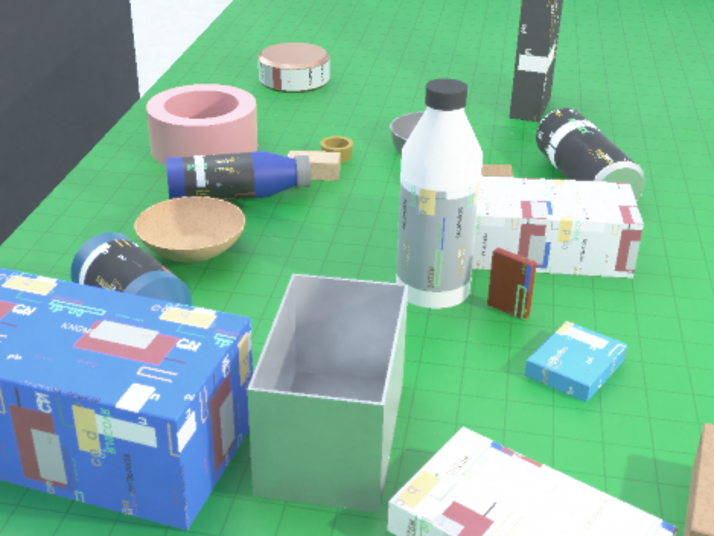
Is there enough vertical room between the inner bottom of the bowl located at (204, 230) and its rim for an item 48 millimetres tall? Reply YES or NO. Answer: NO
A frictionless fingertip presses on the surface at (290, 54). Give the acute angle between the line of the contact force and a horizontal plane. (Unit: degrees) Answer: Approximately 90°
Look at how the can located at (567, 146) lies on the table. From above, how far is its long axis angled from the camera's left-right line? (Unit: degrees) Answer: Approximately 76°
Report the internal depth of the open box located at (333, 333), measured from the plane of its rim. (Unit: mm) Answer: Approximately 80 millimetres
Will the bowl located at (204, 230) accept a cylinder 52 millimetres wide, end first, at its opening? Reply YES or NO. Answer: YES
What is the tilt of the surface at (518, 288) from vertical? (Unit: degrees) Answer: Approximately 0°
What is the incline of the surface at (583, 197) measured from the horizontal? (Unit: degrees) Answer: Approximately 0°
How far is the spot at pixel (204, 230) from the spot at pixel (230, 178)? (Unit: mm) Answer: Approximately 61 millimetres
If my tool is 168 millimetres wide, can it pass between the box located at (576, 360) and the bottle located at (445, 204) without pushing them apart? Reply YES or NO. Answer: NO
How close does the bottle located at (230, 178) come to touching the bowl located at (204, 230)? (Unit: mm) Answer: Approximately 25 millimetres
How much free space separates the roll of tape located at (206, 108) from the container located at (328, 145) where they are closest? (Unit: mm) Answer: Approximately 67 millimetres
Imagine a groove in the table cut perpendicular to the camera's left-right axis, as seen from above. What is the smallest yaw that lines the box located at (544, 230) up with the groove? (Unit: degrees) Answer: Approximately 86°
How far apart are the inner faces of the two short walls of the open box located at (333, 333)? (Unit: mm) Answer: Approximately 122 millimetres
